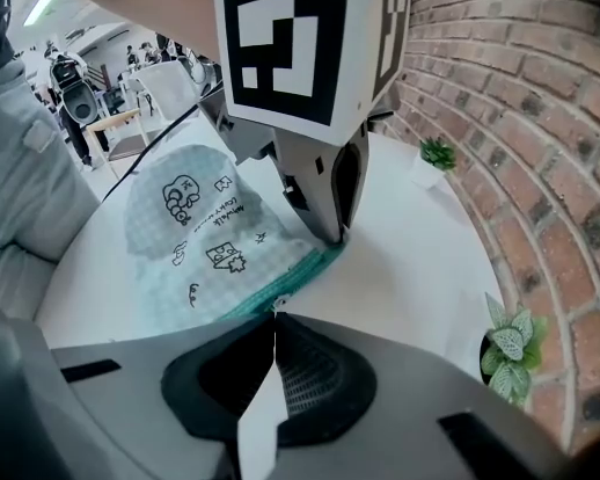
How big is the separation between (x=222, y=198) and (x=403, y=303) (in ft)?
0.65

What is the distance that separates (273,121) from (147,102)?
4.33 meters

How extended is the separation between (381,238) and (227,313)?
18.1 cm

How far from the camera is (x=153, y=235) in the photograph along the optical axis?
12.4 cm

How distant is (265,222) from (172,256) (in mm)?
90

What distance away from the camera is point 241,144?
89 millimetres

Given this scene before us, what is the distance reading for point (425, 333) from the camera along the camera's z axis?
0.14 metres

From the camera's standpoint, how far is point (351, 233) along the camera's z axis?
199 mm

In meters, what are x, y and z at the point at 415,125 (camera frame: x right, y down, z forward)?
(0.379, -0.351, 0.451)

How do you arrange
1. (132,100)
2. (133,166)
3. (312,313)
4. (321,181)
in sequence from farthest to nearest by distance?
(132,100), (133,166), (312,313), (321,181)

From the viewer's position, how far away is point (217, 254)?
4.81 inches

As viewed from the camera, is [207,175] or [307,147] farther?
[207,175]

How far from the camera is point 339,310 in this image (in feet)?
0.48

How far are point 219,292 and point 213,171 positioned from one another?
0.11 meters

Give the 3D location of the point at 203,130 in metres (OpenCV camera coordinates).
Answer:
(-0.202, -0.235, 0.297)

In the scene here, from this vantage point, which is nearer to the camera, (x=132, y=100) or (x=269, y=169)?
(x=269, y=169)

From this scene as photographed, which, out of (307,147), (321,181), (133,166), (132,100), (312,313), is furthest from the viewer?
(132,100)

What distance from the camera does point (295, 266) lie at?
13.7 centimetres

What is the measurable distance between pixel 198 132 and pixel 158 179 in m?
0.26

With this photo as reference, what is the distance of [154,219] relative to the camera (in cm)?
12.2

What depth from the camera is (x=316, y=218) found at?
0.454ft

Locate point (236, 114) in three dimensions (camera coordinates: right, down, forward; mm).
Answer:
(-28, -58, 65)

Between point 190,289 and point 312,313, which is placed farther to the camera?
point 312,313
